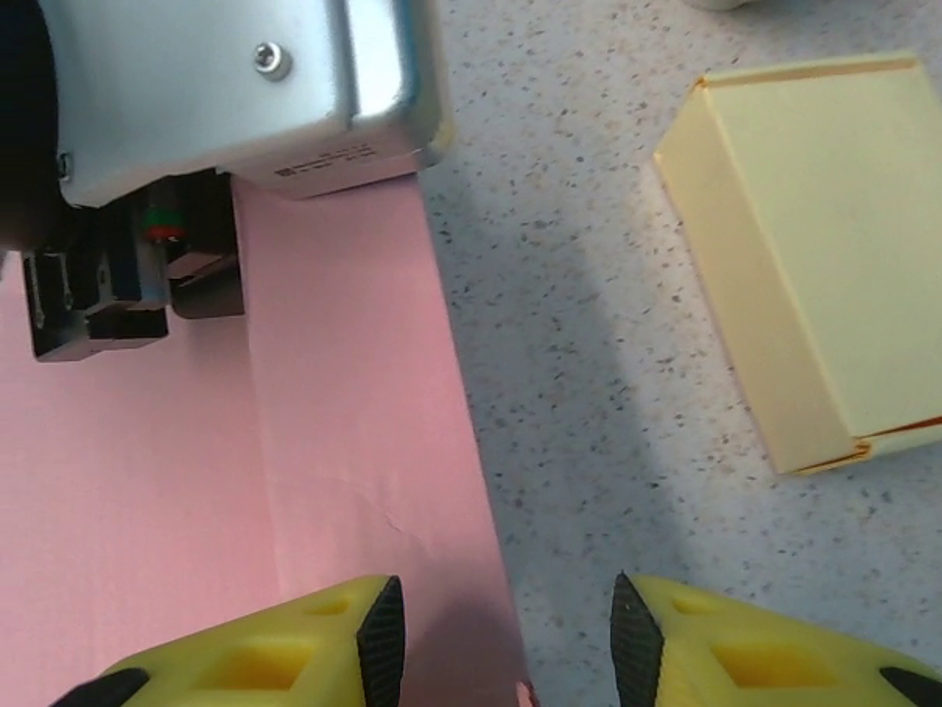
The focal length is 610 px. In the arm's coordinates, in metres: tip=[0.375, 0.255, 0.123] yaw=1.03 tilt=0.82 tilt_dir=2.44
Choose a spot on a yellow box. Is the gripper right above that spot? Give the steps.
Yellow box: pixel (832, 198)
Going straight down, the gripper lands at: (491, 605)
Gap right in the image ≈ 0.132 m
Gap up in the image ≈ 0.136 m
Image right, in the arm's axes = (cos(yaw), sin(yaw)) = (cos(1.03), sin(1.03)) = (0.515, 0.857)
Image up, in the arm's axes = (-sin(yaw), cos(yaw)) = (-0.857, 0.515)
Move = gap right × image right + gap up × image up = 0.132 × (0.515, 0.857) + 0.136 × (-0.857, 0.515) = (-0.049, 0.183) m
Goal = tip + move = (0.375, 0.255) + (-0.049, 0.183) = (0.326, 0.438) m
Length of the move = √((-0.049)² + 0.183²) = 0.189 m
Lined up (within 0.02 m)? 0.189 ≥ 0.02, so no
